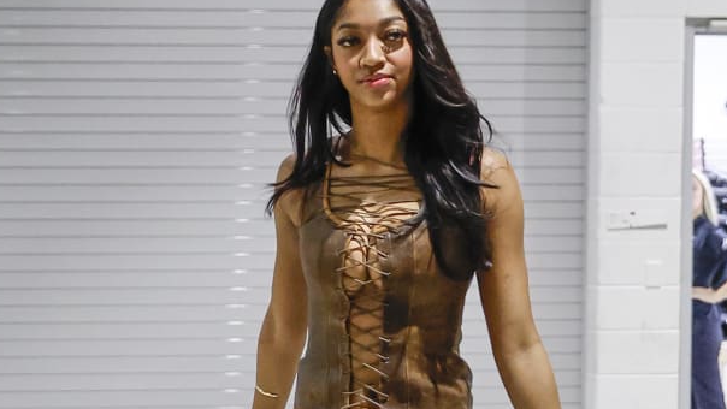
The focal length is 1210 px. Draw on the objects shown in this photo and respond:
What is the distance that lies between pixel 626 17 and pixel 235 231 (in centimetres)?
170

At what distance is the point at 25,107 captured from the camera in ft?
15.4

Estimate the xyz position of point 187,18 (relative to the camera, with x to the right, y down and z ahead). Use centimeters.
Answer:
(-68, -72, 469)

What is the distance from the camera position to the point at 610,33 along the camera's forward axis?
4547 millimetres

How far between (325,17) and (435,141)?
29 cm

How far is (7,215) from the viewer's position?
4.71 metres

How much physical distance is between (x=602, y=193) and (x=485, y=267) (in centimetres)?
251

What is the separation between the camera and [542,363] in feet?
7.00

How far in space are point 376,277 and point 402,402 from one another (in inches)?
8.7

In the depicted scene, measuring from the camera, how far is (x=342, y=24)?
6.87ft

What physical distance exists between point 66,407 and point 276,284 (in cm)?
267

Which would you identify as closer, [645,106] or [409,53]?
[409,53]

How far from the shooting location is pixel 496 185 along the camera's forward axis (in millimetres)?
2161

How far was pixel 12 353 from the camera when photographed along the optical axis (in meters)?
4.70

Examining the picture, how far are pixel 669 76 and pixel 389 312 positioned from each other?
9.10ft

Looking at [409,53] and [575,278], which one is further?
[575,278]

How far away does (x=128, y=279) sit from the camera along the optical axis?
4.68 m

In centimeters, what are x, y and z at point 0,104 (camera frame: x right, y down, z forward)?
(-140, -39, 470)

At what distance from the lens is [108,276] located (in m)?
4.68

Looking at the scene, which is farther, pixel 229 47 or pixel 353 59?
pixel 229 47

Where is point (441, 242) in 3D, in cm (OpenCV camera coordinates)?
(14, 7, 210)
